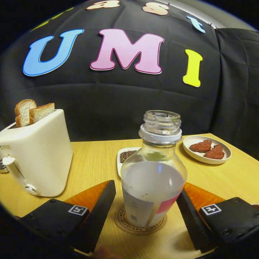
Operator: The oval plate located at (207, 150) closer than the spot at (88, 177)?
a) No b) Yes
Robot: a
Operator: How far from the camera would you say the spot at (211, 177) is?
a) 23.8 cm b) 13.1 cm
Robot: a
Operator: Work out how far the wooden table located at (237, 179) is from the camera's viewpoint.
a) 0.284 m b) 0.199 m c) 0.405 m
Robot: b
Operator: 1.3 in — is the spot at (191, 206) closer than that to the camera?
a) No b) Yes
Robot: a
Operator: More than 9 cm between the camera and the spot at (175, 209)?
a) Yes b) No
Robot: a
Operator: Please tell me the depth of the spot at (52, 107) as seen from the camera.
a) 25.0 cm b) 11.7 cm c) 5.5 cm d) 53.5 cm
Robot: a
